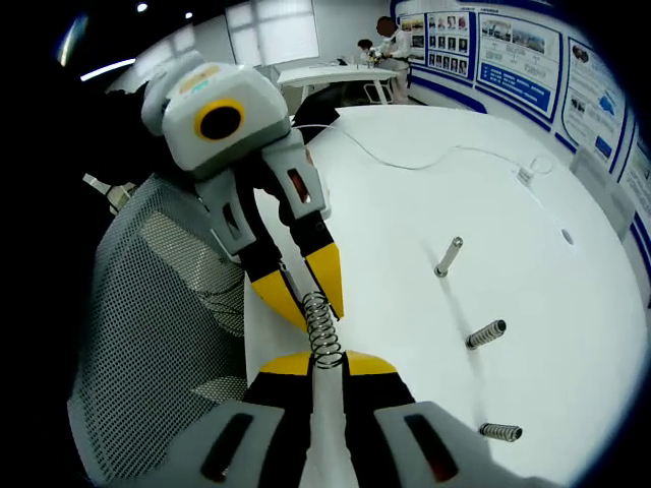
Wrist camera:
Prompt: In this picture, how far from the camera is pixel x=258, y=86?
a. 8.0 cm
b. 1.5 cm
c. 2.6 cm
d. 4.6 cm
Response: a

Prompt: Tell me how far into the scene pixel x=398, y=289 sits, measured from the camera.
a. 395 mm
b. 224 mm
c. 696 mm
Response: b

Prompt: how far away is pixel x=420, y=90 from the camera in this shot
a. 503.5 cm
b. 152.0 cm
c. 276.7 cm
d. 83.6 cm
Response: c

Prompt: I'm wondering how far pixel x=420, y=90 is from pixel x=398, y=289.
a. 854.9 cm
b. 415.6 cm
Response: b

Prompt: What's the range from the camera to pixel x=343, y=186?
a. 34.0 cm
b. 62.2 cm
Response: a

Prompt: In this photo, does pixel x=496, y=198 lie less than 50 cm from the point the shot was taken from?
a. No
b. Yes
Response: b

